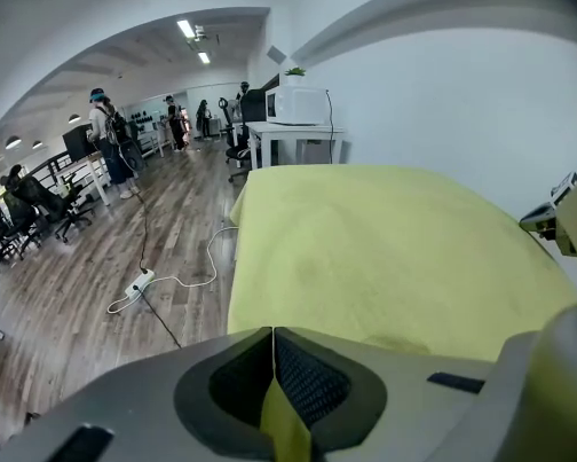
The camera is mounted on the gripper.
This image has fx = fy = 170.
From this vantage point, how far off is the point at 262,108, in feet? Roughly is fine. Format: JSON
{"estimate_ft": 6}
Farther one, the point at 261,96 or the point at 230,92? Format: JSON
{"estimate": "point at 230,92"}
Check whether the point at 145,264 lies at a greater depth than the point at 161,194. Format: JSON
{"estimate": false}
